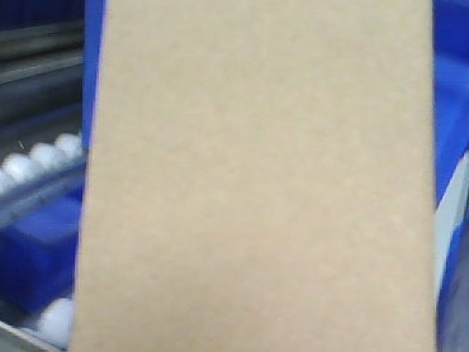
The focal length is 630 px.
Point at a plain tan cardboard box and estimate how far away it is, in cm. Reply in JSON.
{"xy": [256, 212], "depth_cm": 8.9}
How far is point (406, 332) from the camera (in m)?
0.088
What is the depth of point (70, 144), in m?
0.585
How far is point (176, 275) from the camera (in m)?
0.089
